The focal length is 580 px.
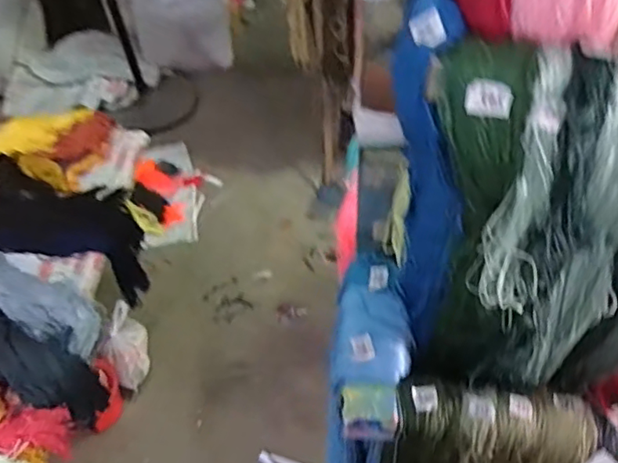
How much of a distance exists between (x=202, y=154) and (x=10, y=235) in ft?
3.489

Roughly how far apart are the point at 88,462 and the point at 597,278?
1.387 m

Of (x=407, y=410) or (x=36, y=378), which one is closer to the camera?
(x=407, y=410)

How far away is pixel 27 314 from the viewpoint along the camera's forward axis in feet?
3.933

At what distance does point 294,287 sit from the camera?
1841 mm

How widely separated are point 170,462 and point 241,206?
0.918 meters

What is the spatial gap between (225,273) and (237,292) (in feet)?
0.264

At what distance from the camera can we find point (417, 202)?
55.6cm

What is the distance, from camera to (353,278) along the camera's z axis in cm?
63.2

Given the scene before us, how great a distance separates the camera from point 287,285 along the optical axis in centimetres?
184.8

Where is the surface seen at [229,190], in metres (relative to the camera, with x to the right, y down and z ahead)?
(-0.263, -0.124, 2.159)

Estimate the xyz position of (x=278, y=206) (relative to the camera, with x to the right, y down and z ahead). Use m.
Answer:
(-0.091, -0.068, 2.063)

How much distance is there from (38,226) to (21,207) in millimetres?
45

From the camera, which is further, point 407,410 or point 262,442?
point 262,442

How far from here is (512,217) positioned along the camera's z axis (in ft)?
1.440

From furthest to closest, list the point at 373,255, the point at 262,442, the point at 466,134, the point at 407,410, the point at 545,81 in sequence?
1. the point at 262,442
2. the point at 373,255
3. the point at 407,410
4. the point at 466,134
5. the point at 545,81

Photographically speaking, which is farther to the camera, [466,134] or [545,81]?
[466,134]

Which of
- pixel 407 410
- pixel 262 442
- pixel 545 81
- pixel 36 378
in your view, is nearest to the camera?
pixel 545 81

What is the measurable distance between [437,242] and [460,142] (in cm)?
13.8

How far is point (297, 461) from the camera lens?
1516 mm

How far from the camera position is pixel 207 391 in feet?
5.321

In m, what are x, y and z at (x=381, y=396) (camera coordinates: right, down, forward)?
(0.071, 0.163, 0.548)

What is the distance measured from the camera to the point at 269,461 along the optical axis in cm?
150.5
